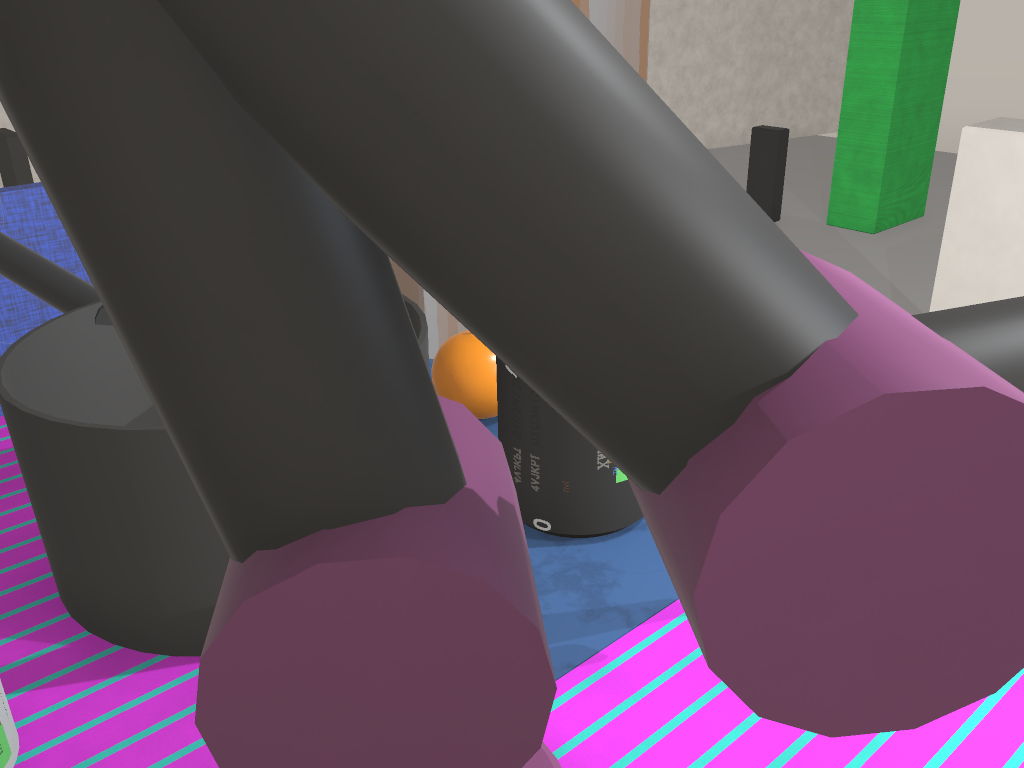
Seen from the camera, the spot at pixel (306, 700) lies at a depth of 21 centimeters.
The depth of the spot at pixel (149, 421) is 54 centimeters.
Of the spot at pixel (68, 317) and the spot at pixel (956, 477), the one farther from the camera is the spot at pixel (68, 317).
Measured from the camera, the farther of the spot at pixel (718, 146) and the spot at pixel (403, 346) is the spot at pixel (718, 146).
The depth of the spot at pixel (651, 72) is 446 centimeters.
